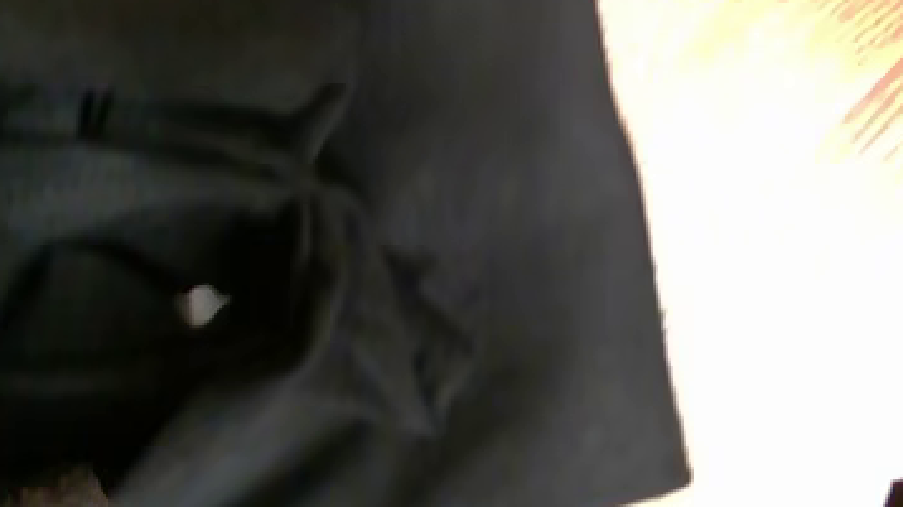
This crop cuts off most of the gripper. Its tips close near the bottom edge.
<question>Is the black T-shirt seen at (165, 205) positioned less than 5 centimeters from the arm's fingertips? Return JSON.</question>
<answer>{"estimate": false}</answer>
